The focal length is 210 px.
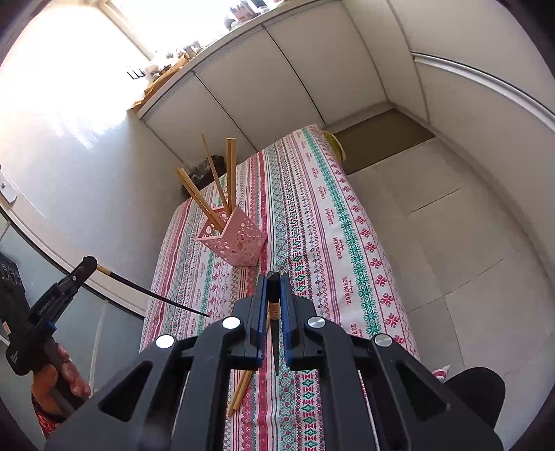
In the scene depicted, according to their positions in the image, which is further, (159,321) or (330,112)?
(330,112)

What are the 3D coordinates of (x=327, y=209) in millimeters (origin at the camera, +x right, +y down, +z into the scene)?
(96, -37, 373)

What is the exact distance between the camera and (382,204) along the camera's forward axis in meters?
0.668

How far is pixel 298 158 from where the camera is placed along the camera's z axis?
1.719ft

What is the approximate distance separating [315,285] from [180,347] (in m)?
0.251

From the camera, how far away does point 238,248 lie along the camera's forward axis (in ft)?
1.182

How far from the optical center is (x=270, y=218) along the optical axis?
448 millimetres

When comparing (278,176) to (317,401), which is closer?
(317,401)

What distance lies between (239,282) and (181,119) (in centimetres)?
96.7

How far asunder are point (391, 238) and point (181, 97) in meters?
1.104

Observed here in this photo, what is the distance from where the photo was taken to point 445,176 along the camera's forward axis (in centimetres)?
56.6

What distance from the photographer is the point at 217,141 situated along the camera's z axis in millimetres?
1058

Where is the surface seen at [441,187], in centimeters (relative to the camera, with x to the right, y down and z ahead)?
(57.3, -14.4, 55.8)

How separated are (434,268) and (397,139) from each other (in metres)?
0.639

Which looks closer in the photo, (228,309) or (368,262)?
(368,262)

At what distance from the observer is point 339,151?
0.687 m

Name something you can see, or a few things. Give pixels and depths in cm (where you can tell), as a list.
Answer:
- pink lattice holder (232, 243): 34.6 cm
- patterned tablecloth (312, 215): 38.5 cm
- wall (70, 173)

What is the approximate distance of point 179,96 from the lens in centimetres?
84.2
